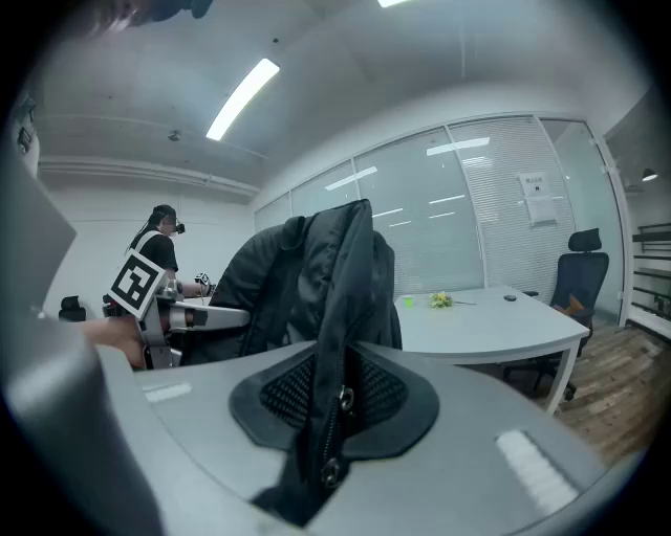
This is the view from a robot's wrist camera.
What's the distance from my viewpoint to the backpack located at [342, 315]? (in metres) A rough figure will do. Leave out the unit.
0.1
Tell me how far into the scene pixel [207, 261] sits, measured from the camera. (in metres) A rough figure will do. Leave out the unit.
2.2
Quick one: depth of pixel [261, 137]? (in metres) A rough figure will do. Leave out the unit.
2.1
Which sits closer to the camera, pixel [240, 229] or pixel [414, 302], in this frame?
pixel [414, 302]
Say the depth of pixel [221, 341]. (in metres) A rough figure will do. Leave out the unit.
0.2
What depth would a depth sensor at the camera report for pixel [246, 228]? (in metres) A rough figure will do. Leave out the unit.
2.8
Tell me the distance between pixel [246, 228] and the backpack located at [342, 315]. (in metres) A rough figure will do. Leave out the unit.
3.3
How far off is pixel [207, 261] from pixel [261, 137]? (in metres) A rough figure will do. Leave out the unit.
2.3
